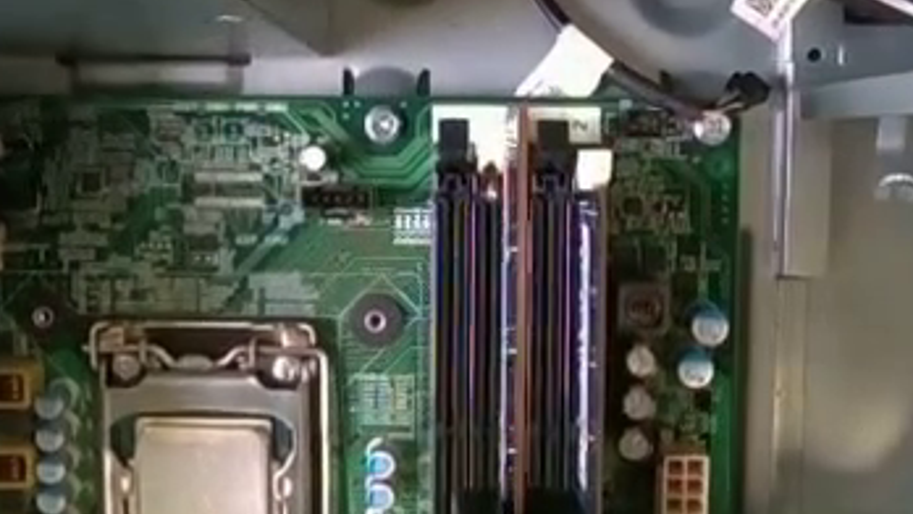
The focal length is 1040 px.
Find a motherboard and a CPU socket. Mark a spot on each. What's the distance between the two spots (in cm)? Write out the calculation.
Motherboard: pixel (17, 384), depth ~ 22.7 cm
CPU socket: pixel (219, 410), depth ~ 23.0 cm
Offset in the image plane ~ 4.4 cm
Depth offset = 23.0 - 22.7 = 0.3 cm
Total distance = sqrt(offset in the image plane**2 + depth offset**2) = sqrt(4.4**2 + 0.3**2) = 4.4 cm
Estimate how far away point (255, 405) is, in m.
0.230
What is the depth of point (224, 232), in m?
0.232
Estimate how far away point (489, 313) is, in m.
0.225
